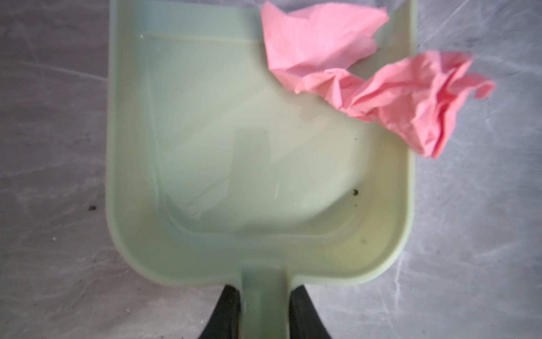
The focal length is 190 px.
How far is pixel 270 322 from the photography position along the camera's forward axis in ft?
0.234

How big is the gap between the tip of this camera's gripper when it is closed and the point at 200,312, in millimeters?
48

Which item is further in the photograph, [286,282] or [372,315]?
[372,315]

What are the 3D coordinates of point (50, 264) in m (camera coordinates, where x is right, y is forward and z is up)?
(-0.113, 0.099, -0.048)

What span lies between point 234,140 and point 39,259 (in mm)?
118

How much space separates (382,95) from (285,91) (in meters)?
0.040

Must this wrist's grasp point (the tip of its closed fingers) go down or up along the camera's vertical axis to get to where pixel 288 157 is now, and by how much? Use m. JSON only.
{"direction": "up", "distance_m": 0.055}

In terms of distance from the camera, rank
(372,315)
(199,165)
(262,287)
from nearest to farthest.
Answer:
(262,287) → (199,165) → (372,315)

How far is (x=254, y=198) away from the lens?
9.6 centimetres

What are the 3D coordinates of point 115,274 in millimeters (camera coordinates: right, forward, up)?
(-81, 103, -55)

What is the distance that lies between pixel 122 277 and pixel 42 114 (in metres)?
0.086

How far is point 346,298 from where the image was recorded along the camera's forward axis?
0.380ft

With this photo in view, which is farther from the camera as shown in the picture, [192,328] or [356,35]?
[192,328]

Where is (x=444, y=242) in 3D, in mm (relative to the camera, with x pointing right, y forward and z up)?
(111, 117, -44)

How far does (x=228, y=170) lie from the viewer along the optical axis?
0.309ft

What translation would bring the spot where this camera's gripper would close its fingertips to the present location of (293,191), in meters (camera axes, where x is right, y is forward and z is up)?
(0.015, 0.002, 0.039)

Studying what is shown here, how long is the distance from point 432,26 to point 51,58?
189 millimetres

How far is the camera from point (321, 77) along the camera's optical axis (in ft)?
0.248

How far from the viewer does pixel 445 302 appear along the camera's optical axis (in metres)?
0.122

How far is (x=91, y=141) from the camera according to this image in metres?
0.094

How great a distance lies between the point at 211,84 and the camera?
0.090 meters

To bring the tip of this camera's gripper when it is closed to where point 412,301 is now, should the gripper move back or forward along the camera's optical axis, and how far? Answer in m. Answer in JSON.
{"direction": "forward", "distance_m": 0.026}

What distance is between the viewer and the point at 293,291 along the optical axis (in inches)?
3.01

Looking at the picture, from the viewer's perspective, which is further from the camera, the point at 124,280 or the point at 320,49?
the point at 124,280

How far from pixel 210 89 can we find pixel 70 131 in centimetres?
7.1

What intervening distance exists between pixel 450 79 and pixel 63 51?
0.157 meters

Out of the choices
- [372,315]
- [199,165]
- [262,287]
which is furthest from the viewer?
[372,315]
